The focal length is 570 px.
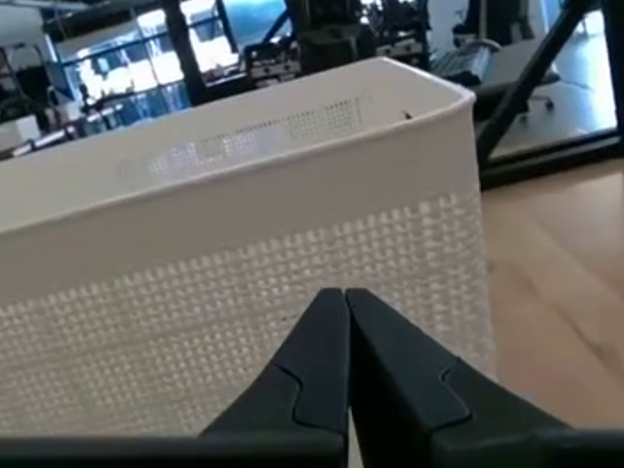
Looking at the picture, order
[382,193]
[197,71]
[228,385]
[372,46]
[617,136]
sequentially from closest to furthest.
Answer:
[382,193] → [228,385] → [372,46] → [617,136] → [197,71]

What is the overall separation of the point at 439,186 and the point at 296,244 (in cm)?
4.7

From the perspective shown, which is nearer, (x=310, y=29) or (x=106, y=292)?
(x=106, y=292)

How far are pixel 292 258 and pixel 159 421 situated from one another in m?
0.082

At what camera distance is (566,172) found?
0.748 m

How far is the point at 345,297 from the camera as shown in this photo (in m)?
0.102

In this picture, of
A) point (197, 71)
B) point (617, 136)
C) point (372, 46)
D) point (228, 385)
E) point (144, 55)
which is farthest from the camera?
point (144, 55)

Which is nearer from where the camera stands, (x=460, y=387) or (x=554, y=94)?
(x=460, y=387)

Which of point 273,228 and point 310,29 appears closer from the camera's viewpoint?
point 273,228

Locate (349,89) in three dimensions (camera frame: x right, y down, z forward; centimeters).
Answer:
(2.8, -11.2, 44.1)

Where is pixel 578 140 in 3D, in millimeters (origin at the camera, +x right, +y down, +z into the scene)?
(364, -128, 791)

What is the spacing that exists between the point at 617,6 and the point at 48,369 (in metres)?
0.749

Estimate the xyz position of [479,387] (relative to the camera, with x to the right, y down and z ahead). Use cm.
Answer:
(2.0, 1.8, 6.9)

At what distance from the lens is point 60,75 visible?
5.040 m

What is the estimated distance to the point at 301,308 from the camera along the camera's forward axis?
19.0 cm

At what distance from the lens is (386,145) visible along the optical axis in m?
0.167

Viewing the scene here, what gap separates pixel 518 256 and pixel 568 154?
26.5 centimetres

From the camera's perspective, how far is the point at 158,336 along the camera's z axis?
194mm

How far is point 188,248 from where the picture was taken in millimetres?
180

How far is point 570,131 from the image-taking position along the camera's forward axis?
2.725ft

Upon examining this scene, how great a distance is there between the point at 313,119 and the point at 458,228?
0.927ft

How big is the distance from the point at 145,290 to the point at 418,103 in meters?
0.177

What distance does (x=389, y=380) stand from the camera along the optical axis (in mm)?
74
